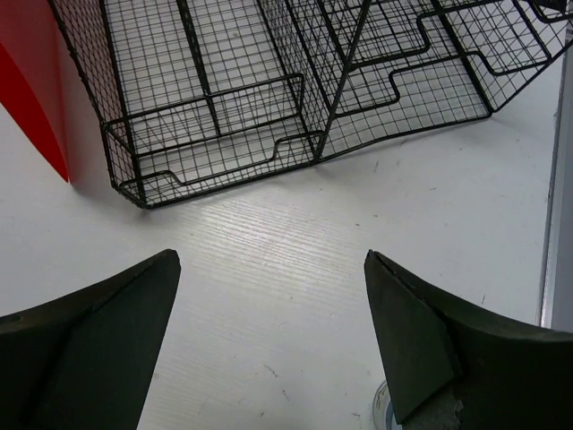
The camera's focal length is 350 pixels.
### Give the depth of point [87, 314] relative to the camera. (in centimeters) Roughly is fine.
8 cm

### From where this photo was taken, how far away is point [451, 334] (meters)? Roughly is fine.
0.07 m

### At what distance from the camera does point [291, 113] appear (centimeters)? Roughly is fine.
39 cm

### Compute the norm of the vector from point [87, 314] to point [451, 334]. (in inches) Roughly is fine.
3 in

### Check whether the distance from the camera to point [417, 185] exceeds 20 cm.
Yes

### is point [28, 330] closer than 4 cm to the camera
No

